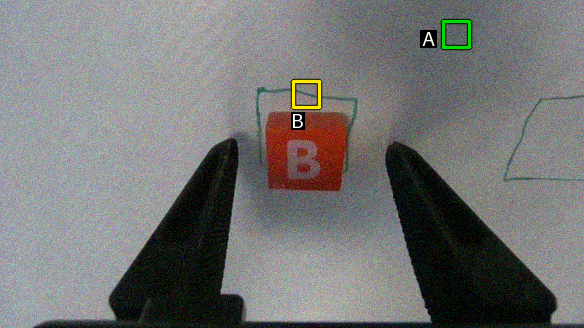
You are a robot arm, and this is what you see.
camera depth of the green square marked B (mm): 116
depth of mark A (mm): 102
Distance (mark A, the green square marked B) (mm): 57
